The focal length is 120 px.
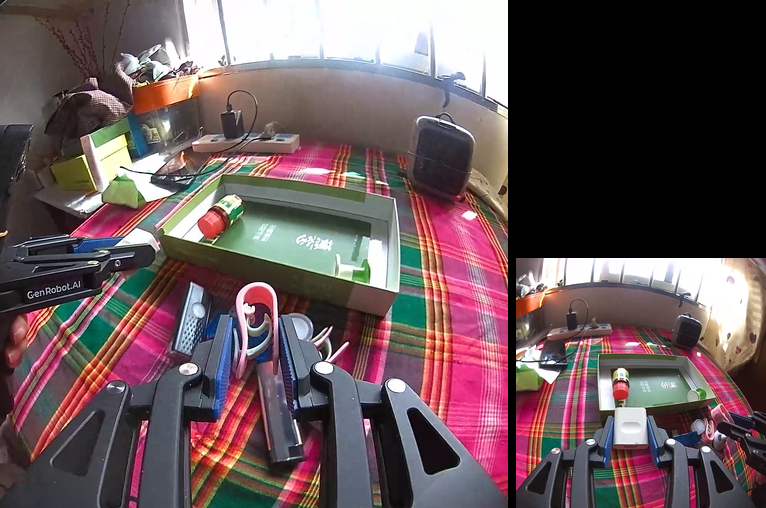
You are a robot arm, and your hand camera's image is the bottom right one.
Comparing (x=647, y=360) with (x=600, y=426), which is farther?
(x=647, y=360)

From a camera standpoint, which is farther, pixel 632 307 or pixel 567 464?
pixel 632 307

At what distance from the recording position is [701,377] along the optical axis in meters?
0.266

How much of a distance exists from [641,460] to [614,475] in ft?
0.146

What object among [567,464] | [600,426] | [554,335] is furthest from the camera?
[554,335]

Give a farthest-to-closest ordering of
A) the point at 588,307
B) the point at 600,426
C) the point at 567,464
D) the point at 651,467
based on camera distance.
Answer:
the point at 588,307 > the point at 600,426 > the point at 651,467 > the point at 567,464

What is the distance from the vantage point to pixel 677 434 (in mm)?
176

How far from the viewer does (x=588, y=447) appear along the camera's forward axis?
0.066 metres

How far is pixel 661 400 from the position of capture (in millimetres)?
230

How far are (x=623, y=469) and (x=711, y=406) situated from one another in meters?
0.240

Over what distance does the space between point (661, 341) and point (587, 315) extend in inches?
14.51

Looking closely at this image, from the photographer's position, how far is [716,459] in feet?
0.173

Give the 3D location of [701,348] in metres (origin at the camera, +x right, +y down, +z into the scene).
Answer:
(0.311, -0.179, 0.535)

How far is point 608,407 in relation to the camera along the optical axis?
19.3 centimetres

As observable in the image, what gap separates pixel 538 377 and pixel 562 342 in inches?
7.45

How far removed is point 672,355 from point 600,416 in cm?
23.3

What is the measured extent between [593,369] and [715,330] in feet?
2.288

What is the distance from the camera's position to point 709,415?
23.0cm

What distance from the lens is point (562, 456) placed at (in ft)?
0.179

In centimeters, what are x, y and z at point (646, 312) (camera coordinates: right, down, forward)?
(3.3, -35.2, 51.6)

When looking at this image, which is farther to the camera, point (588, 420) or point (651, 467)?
point (588, 420)

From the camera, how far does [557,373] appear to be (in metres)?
0.216

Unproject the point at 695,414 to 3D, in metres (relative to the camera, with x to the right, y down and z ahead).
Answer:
(0.115, 0.063, 0.224)
